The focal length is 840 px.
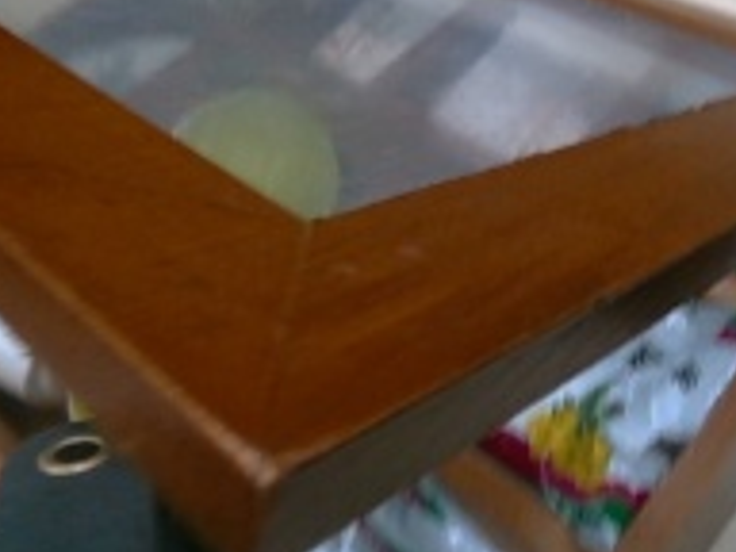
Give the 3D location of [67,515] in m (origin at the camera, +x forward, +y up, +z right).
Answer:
(0.063, -0.017, -0.021)

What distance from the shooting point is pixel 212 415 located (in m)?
0.061

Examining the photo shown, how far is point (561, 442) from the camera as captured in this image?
0.184 metres

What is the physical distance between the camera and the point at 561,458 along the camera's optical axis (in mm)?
182

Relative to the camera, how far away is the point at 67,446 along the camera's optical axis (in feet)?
0.232

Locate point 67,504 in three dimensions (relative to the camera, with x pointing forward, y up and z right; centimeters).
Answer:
(6.4, -1.6, -2.1)

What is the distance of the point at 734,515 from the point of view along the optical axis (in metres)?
0.186

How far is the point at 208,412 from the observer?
61 mm

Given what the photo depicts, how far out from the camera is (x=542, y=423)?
187mm

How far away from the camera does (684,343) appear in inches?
7.48

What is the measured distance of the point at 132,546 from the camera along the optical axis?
0.197 feet
